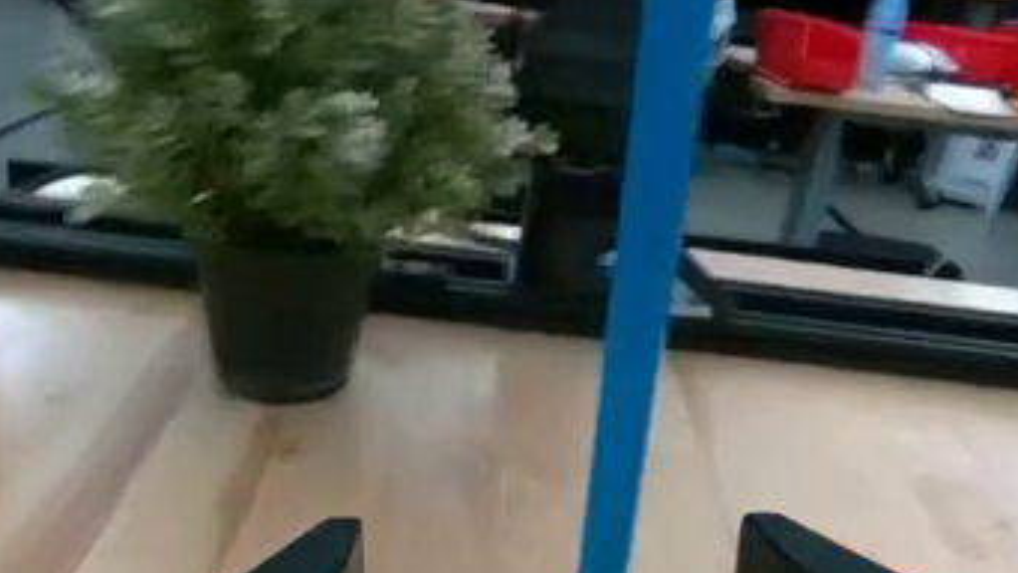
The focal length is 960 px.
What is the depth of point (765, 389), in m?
0.506
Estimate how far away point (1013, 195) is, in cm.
423.8
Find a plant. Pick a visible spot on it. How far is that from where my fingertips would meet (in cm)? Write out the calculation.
Where the fingertips would meet: at (549, 552), depth ~ 10.9 cm
Plant: at (288, 96), depth ~ 34.0 cm
Ahead = object depth - fingertip depth = 34.0 - 10.9 = 23.1 cm
Right of the fingertips ~ -7.0 cm
Down from the fingertips ~ -12.2 cm
Distance = sqrt(ahead**2 + right**2 + down**2) = sqrt(23.1**2 + (-7.0)**2 + (-12.2)**2) = 27.0 cm
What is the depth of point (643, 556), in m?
0.362
